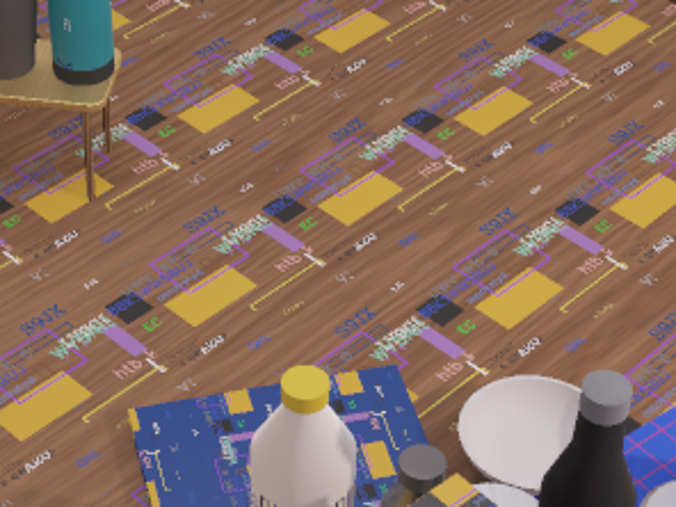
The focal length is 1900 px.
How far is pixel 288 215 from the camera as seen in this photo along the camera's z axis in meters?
1.602

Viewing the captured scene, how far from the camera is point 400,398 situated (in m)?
1.432

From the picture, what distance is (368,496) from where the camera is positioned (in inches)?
53.45

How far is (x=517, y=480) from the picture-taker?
1.382m

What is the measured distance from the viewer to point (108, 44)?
5.062 ft
